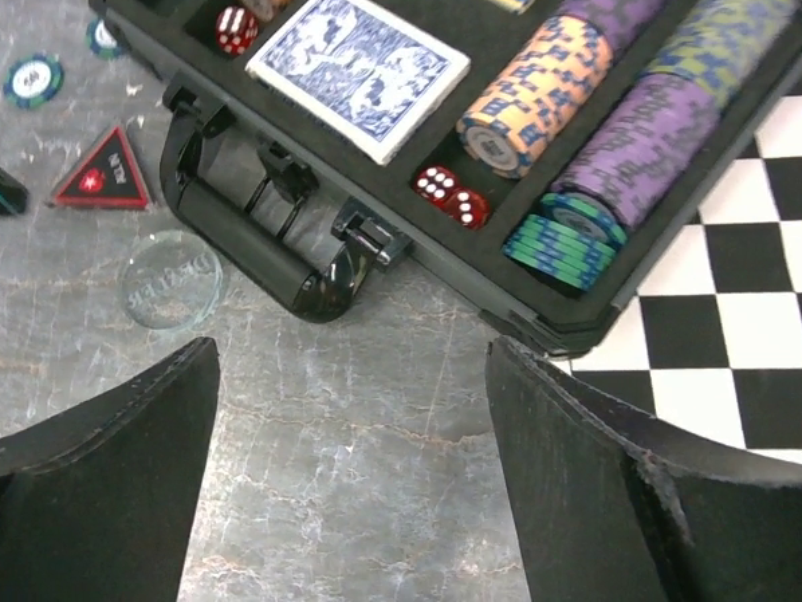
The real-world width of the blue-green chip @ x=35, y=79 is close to 4.1 centimetres.
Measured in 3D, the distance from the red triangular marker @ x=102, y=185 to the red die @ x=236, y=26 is 12.0 centimetres.
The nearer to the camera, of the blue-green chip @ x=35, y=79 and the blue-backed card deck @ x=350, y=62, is the blue-backed card deck.
